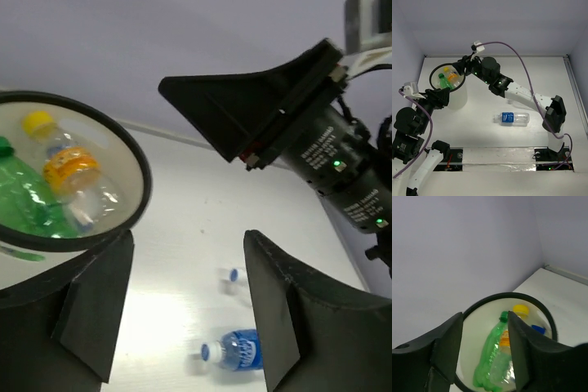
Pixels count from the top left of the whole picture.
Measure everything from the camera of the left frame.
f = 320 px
From the hand's current position, the blue-label bottle at column 238, row 351 is to the right.
The image puts the blue-label bottle at column 238, row 351 at a depth of forty-nine centimetres.
